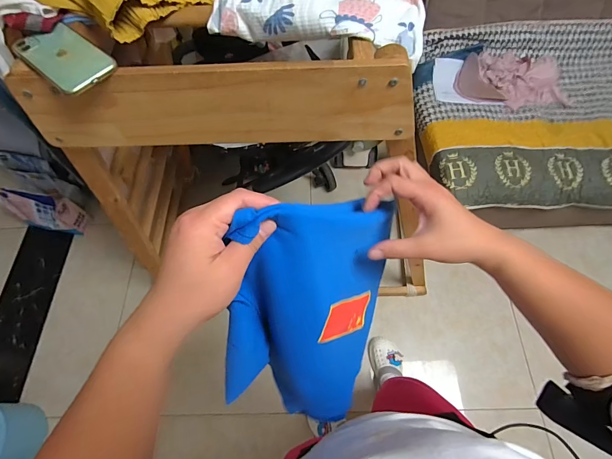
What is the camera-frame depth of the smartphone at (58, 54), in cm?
45.6
